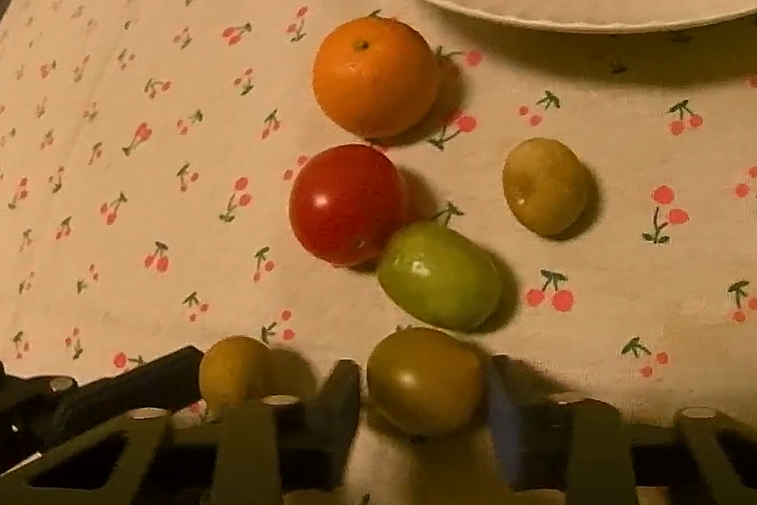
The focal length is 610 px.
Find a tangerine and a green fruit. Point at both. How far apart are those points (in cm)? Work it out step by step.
Tangerine: pixel (373, 68), depth ≈ 19.1 cm
Green fruit: pixel (432, 272), depth ≈ 16.6 cm
Offset across the image ≈ 6.6 cm
Depth offset = 19.1 - 16.6 = 2.5 cm
Distance = √(offset across the image² + depth offset²) = √(6.6² + 2.5²) = 7.1 cm
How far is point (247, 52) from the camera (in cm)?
26.2
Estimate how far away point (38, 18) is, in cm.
36.0
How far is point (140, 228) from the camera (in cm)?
23.8
